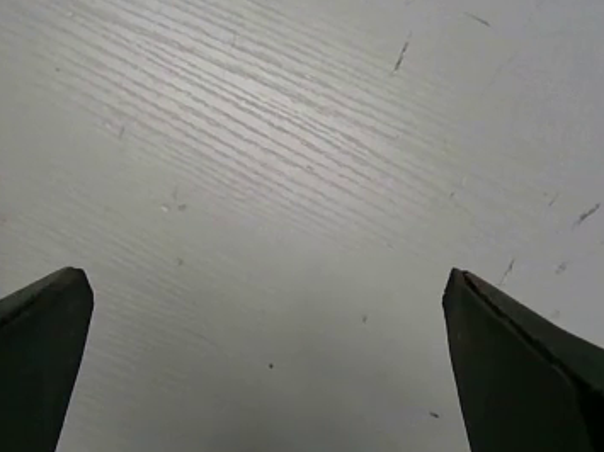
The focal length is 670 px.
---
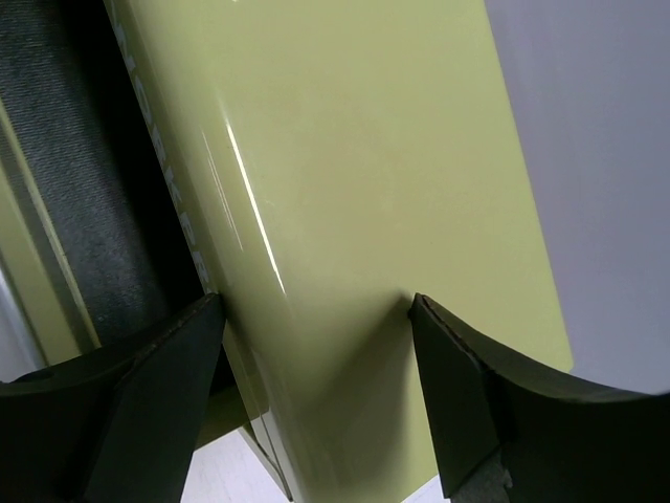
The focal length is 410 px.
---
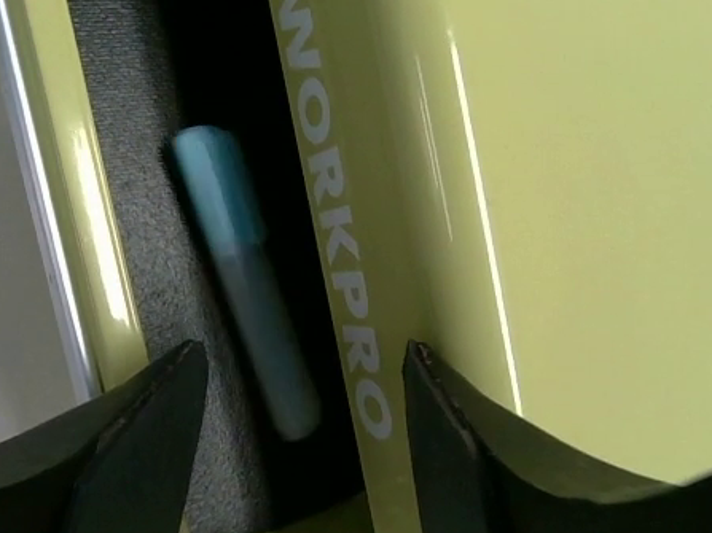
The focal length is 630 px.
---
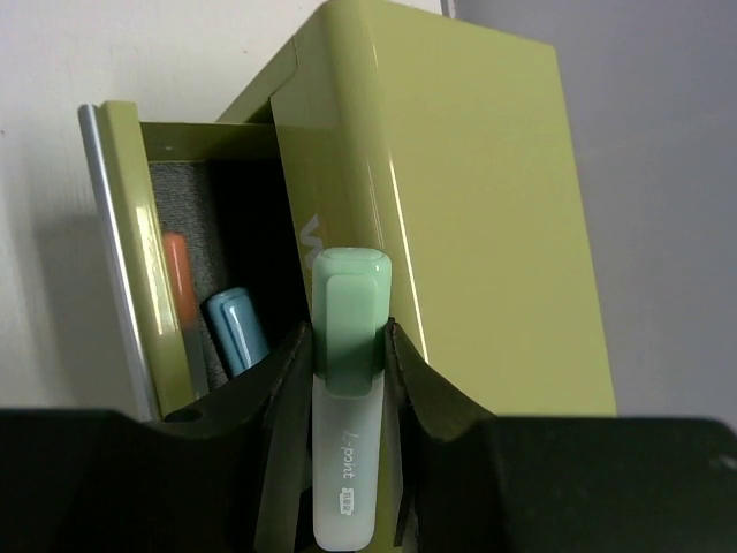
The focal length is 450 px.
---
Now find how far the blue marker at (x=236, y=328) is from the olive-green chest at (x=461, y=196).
approximately 129 mm
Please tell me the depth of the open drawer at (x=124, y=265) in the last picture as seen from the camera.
approximately 171 mm
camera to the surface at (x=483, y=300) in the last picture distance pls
approximately 182 mm
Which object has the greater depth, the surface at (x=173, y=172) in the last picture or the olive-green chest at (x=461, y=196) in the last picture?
the surface at (x=173, y=172) in the last picture
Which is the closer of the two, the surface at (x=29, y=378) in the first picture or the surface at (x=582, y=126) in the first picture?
the surface at (x=29, y=378) in the first picture
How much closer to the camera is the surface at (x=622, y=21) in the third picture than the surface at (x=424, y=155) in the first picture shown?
122 mm
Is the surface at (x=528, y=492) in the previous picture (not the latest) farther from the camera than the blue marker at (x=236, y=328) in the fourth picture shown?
no
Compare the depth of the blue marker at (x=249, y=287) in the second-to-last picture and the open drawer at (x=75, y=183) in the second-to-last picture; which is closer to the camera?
the open drawer
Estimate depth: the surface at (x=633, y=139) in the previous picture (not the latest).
approximately 166 mm
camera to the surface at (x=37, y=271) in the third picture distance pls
approximately 276 mm
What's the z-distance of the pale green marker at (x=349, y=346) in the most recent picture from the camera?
approximately 133 mm
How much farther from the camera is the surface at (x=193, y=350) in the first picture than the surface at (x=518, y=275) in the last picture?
86 mm
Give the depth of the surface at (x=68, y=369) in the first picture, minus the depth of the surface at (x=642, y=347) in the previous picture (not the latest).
-26 mm
